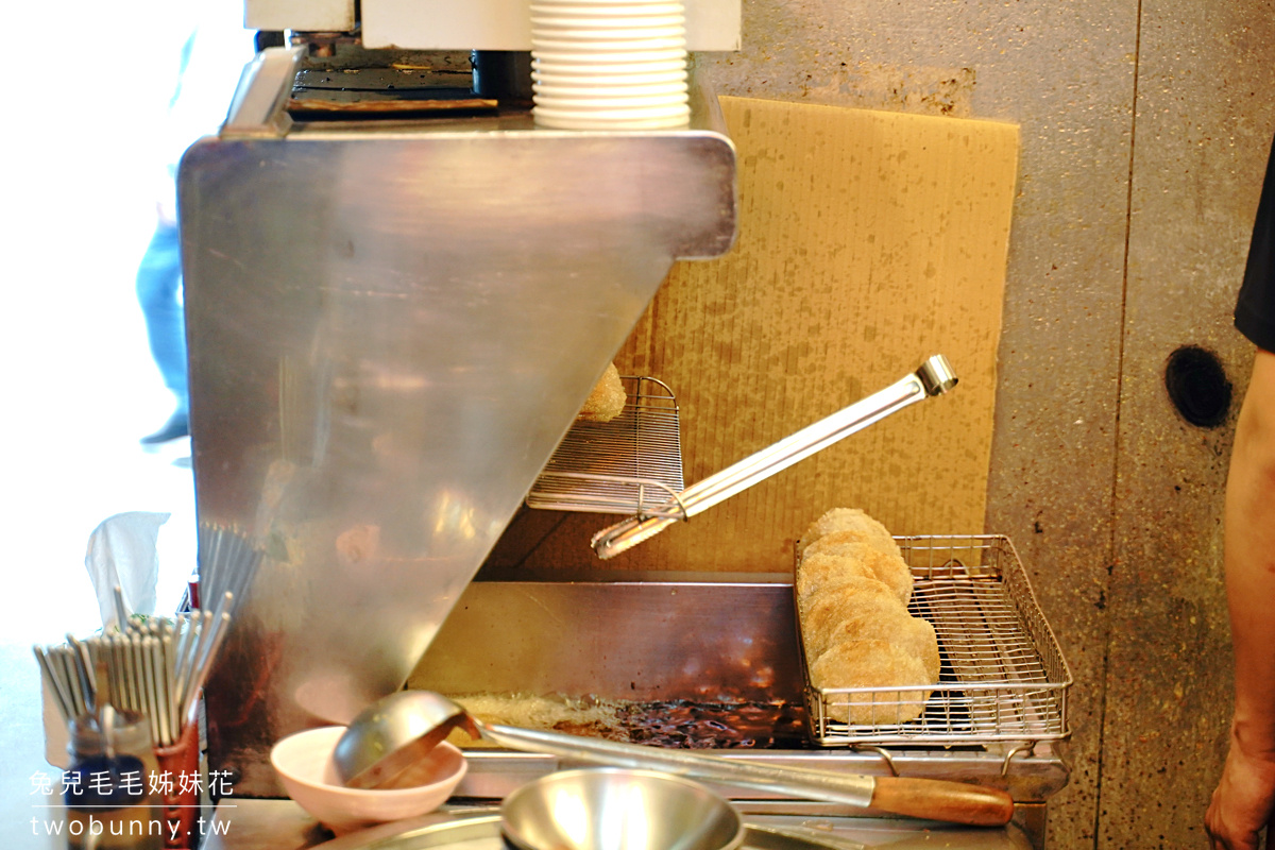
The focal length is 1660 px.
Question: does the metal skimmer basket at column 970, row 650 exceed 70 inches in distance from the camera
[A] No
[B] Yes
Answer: A

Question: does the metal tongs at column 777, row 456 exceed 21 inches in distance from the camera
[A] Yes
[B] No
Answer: A

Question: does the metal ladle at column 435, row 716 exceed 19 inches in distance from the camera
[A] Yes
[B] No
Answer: A

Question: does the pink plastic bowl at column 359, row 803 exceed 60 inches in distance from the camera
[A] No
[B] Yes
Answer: A

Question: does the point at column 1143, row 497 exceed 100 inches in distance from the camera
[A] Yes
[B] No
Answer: B

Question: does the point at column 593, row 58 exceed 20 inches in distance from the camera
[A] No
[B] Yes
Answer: B

